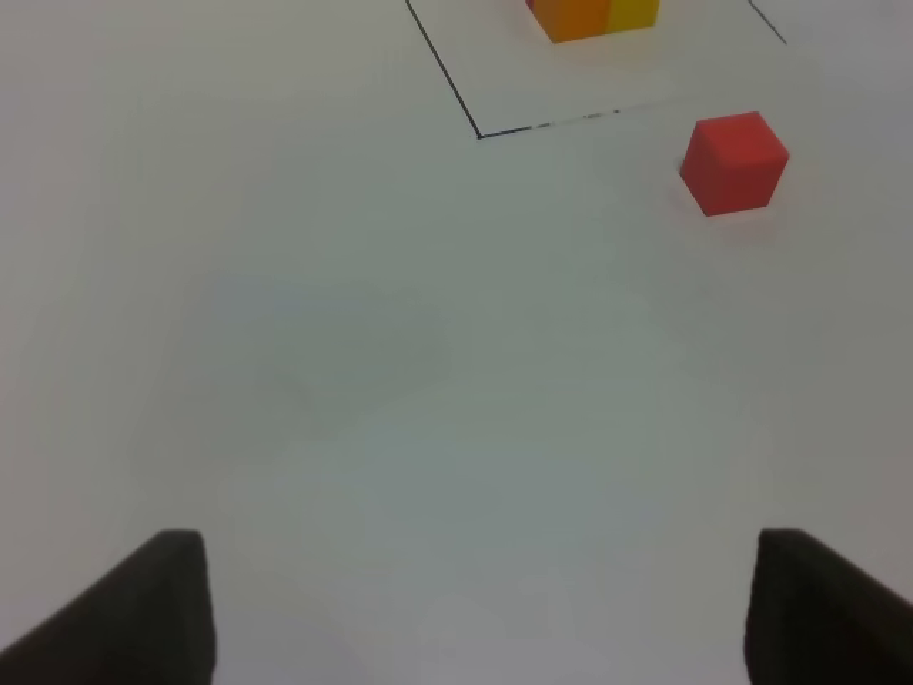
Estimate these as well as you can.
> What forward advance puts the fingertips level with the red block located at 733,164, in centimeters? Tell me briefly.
Still 36.9 cm.
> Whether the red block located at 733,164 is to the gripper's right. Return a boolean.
true
